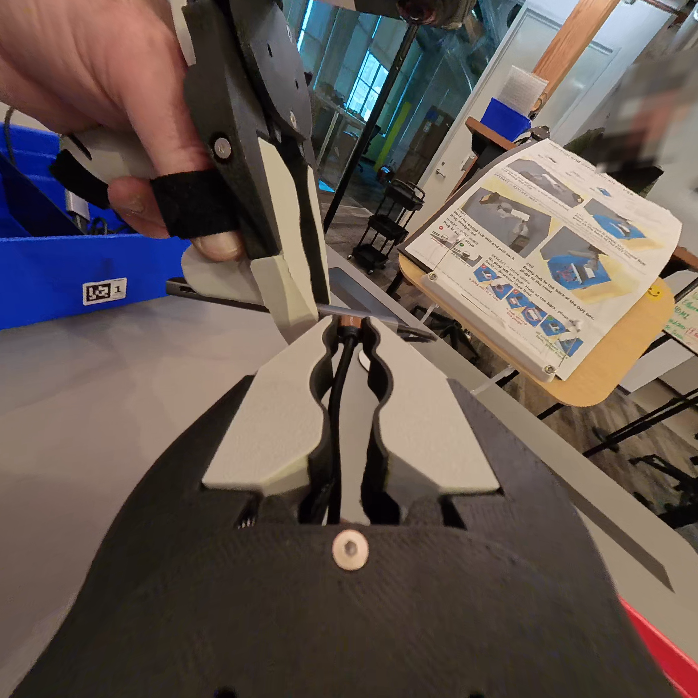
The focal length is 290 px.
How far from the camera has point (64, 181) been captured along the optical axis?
0.145m

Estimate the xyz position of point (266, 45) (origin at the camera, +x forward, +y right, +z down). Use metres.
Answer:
(0.108, -0.030, -0.112)

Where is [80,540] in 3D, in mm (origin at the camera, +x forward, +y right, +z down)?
(201, -184, 131)

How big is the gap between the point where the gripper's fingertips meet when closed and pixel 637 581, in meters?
0.628

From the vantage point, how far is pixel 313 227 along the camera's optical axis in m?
0.159

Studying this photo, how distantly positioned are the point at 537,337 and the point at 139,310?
1.674 ft

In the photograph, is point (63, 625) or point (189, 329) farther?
point (189, 329)

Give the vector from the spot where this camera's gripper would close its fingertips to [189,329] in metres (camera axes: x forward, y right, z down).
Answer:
(0.221, -0.204, -0.009)

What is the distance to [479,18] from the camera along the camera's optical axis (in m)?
3.653

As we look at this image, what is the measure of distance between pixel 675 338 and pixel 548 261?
121.3 cm

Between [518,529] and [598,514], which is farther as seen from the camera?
[598,514]

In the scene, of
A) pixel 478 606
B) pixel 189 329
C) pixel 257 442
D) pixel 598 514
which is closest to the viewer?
pixel 478 606

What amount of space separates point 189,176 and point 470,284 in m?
0.389

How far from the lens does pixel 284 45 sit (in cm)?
12.6

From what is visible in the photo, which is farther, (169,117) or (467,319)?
(467,319)

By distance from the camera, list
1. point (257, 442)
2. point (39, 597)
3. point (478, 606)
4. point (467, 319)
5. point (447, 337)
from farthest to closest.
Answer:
1. point (447, 337)
2. point (467, 319)
3. point (39, 597)
4. point (257, 442)
5. point (478, 606)

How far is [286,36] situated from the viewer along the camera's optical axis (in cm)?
13.0

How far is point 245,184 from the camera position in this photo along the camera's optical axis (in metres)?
0.101

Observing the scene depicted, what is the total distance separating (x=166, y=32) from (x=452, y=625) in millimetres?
169

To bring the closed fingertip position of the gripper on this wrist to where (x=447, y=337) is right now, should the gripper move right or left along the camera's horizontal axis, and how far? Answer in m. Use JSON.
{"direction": "right", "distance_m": 0.802}

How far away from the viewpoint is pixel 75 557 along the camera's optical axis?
0.194 metres

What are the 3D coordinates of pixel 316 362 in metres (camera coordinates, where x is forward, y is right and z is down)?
(0.100, -0.011, 0.005)

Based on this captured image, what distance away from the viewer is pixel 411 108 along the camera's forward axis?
4.371 metres

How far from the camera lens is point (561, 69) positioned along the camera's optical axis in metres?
1.929

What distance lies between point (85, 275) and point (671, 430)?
5.622 m

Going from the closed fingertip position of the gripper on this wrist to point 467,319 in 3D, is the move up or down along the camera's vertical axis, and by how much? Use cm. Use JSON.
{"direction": "up", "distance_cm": 2.6}

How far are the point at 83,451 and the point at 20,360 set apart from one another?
0.109m
